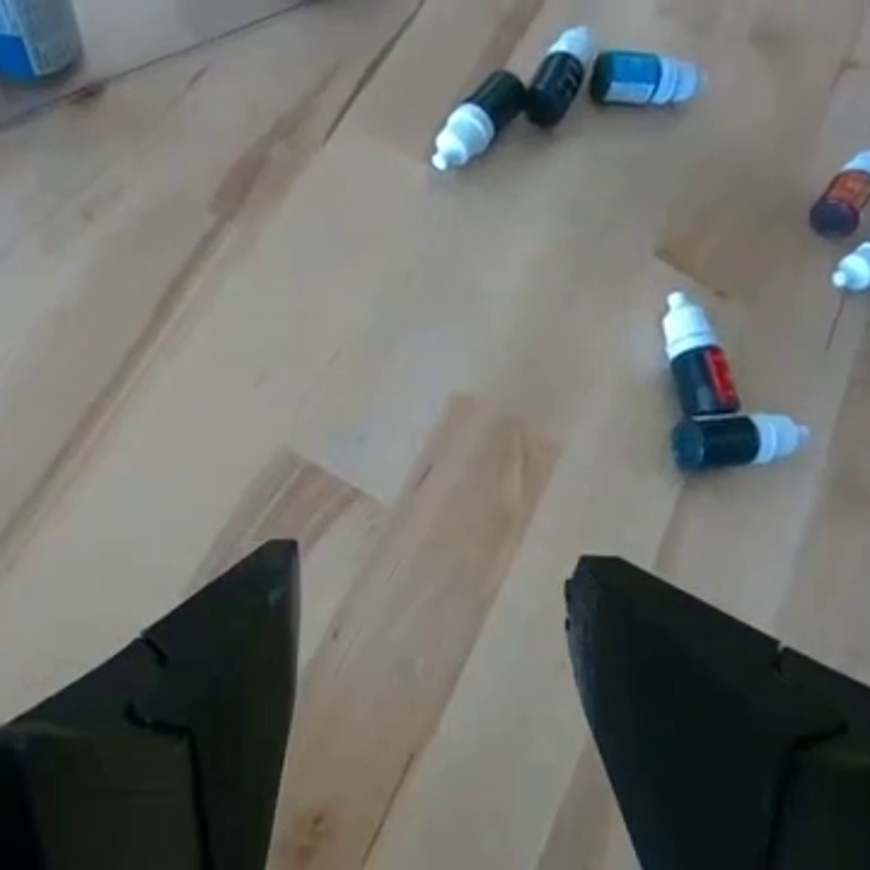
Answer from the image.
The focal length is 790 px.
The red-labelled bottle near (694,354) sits 20.1 cm from the gripper's fingertips.
